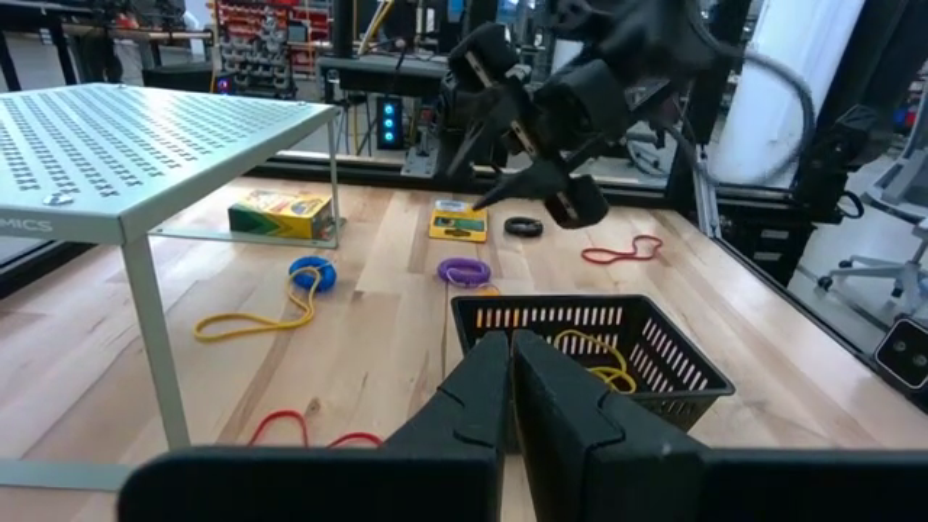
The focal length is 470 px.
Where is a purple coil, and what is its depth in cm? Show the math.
Location: (461, 270)
Opposite edges: (438, 272), (490, 272)
Span in pixels = 490 - 438 = 52 px
Actual span ≈ 5.4 cm
Depth = focal length · actual span / span in pixels = 470 · 5.4 / 52 = 48.8 cm
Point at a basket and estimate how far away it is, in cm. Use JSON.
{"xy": [674, 376], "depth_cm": 31.9}
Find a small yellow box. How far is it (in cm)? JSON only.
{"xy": [279, 215], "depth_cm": 53.5}
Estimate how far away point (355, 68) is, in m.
1.15
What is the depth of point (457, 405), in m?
0.07
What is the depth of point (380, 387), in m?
0.33
